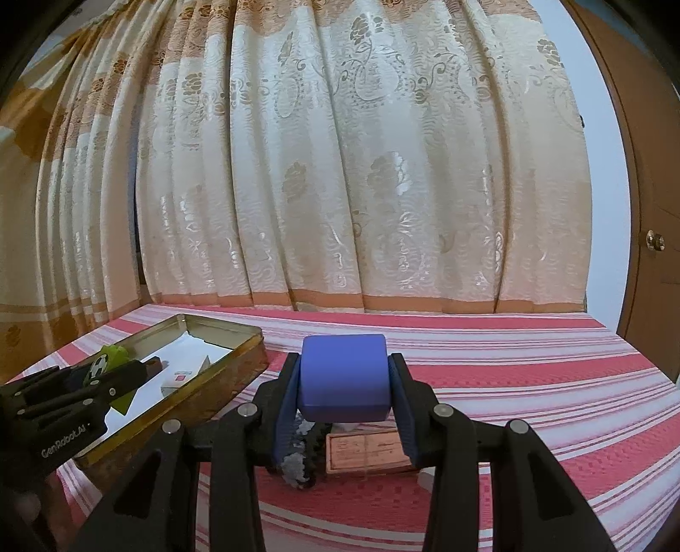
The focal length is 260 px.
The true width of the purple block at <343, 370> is 3.7 centimeters.
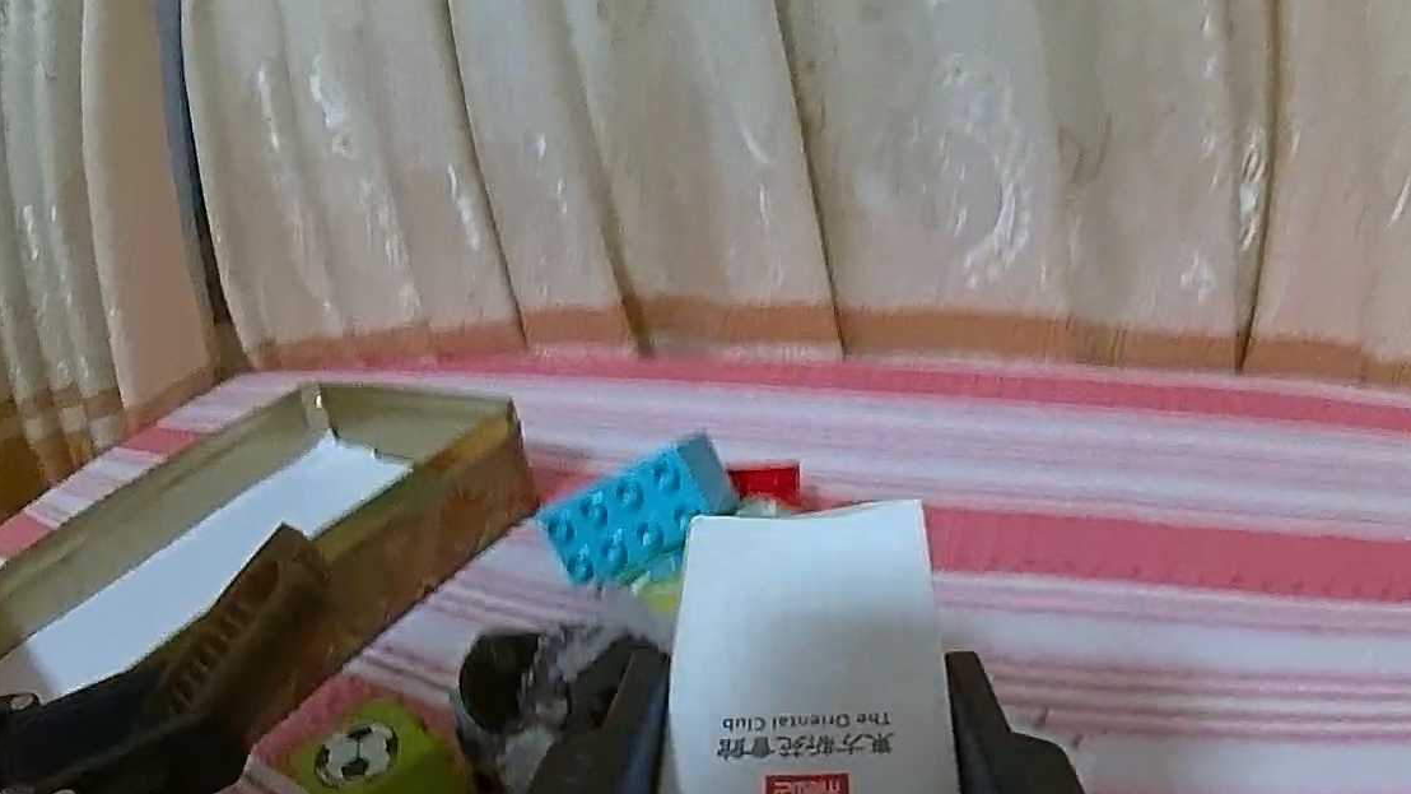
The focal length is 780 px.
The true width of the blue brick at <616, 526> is 3.3 centimeters.
